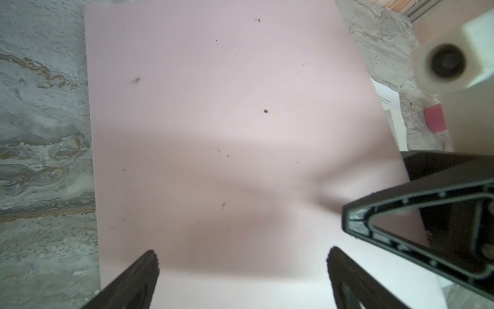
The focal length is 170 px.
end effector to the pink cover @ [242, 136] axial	0.058 m.
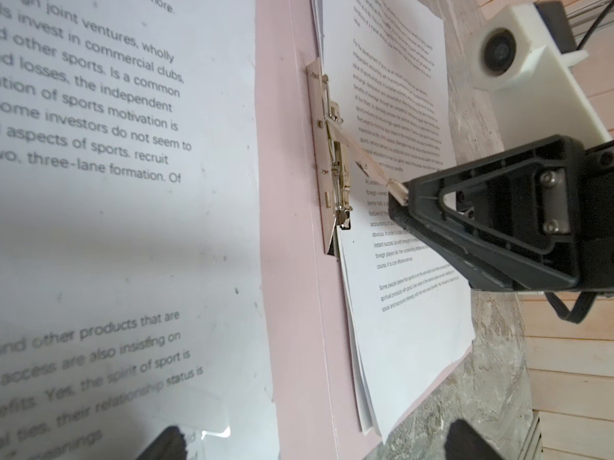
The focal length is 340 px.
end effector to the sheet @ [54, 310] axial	0.010 m.
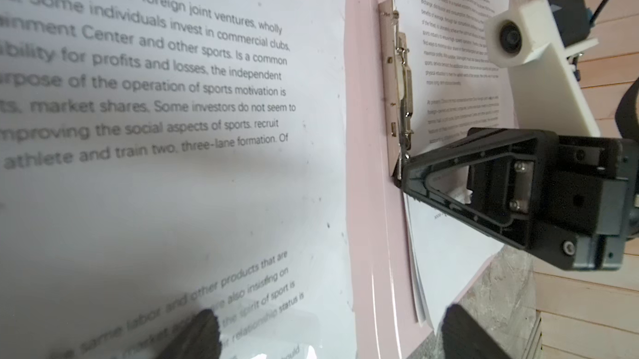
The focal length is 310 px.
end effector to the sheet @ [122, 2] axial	0.028 m.
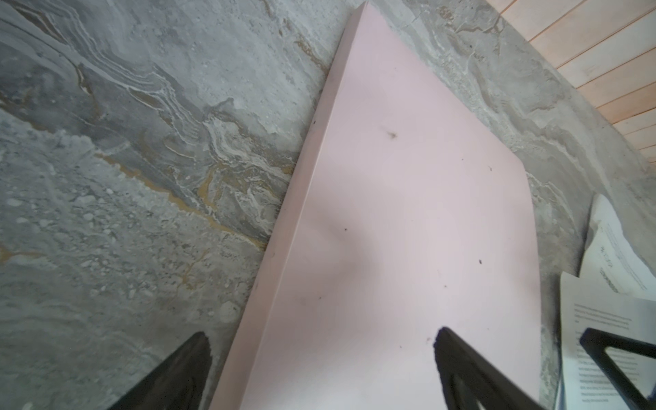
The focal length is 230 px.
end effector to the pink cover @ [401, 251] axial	0.058 m.
